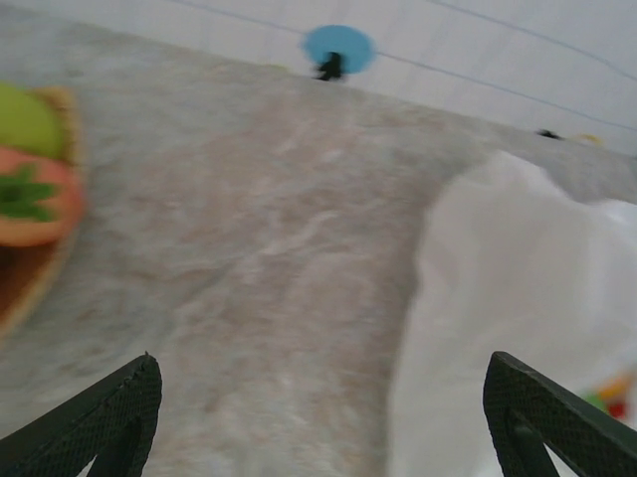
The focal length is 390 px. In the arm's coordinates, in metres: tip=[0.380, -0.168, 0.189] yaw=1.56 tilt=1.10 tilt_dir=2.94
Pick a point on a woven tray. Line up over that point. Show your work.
Woven tray: pixel (30, 268)
Spot straight below the gripper: (216, 448)
Error right in the image ~ -0.121 m
Error up in the image ~ 0.082 m
Image right, in the arm's axes = (cos(yaw), sin(yaw)) = (cos(1.56), sin(1.56)) = (0.011, 1.000)
Image up, in the arm's axes = (-sin(yaw), cos(yaw)) = (-1.000, 0.011)
Move = error right * image right + error up * image up = -0.121 * (0.011, 1.000) + 0.082 * (-1.000, 0.011) = (-0.083, -0.120) m
Target = tip + move = (0.380, -0.168) + (-0.083, -0.120) = (0.297, -0.288) m
Length of the move = sqrt((-0.083)**2 + (-0.120)**2) = 0.146 m
Already lined up (within 0.02 m)? 0.146 >= 0.02, so no
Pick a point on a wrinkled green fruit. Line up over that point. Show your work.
Wrinkled green fruit: pixel (32, 129)
Spot straight below the gripper: (216, 448)
Error right in the image ~ -0.141 m
Error up in the image ~ 0.157 m
Image right, in the arm's axes = (cos(yaw), sin(yaw)) = (cos(1.56), sin(1.56)) = (0.011, 1.000)
Image up, in the arm's axes = (-sin(yaw), cos(yaw)) = (-1.000, 0.011)
Move = error right * image right + error up * image up = -0.141 * (0.011, 1.000) + 0.157 * (-1.000, 0.011) = (-0.159, -0.139) m
Target = tip + move = (0.380, -0.168) + (-0.159, -0.139) = (0.221, -0.307) m
Length of the move = sqrt((-0.159)**2 + (-0.139)**2) = 0.211 m
Already lined up (within 0.02 m)? 0.211 >= 0.02, so no
